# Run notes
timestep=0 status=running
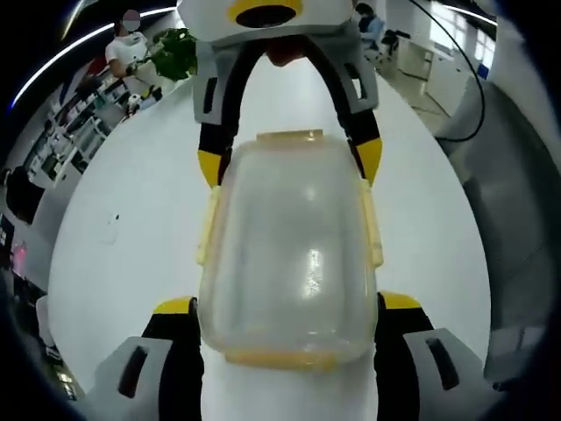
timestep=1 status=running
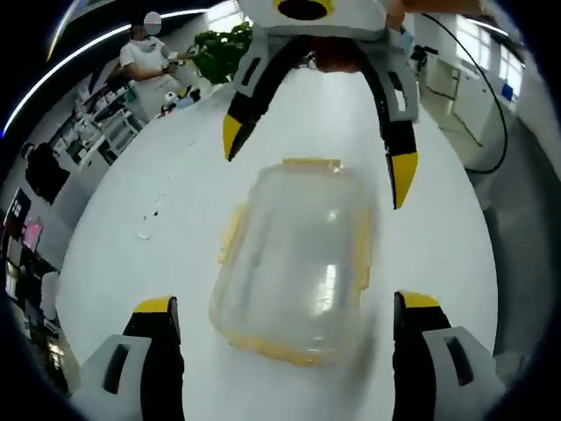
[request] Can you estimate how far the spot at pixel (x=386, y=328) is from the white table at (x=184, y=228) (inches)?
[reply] About 12.0 inches.
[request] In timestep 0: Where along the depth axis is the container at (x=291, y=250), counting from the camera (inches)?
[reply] About 5.5 inches from the camera.
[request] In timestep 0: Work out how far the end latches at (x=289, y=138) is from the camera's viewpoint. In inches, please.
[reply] I'd say 6.9 inches.
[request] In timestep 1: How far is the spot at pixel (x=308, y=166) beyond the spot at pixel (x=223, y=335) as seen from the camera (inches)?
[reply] Estimated 4.6 inches.
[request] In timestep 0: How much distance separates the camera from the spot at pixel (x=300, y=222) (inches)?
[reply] Approximately 5.9 inches.
